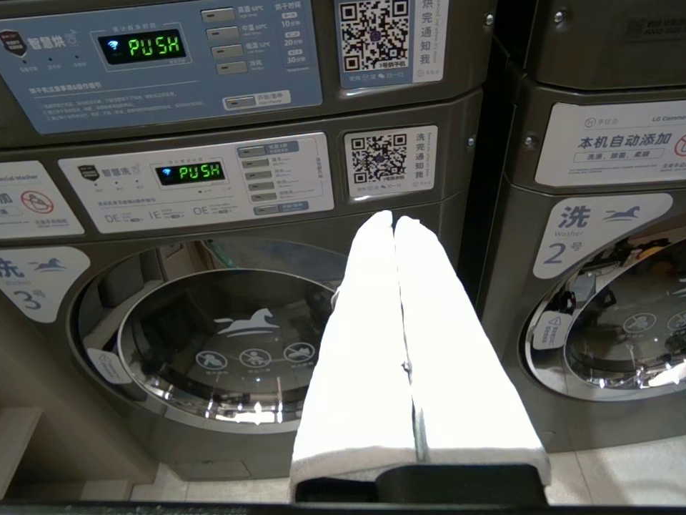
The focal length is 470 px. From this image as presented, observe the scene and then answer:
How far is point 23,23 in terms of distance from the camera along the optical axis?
0.397m

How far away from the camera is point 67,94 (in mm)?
443

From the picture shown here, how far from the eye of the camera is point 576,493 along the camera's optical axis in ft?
3.664

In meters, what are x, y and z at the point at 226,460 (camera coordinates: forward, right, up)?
(1.103, -0.275, -0.480)

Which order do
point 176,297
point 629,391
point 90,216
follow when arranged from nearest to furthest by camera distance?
point 90,216 < point 176,297 < point 629,391

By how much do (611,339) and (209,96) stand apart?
779 millimetres

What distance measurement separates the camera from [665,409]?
1.036 m

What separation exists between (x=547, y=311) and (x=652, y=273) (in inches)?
6.51

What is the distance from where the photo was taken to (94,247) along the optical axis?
591 mm

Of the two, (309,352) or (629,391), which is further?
(629,391)

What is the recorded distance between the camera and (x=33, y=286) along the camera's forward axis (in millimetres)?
643

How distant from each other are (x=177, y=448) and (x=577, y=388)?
87.1 cm

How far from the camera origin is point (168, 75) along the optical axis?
1.426 feet

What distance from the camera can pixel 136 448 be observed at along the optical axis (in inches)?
43.42

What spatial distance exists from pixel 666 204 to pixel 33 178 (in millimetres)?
752

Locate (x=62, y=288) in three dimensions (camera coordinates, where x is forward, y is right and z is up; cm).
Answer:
(64.9, -38.7, -4.3)

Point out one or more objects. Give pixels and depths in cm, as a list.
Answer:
- washer door [228,344]: 78.1 cm

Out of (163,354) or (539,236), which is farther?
(163,354)
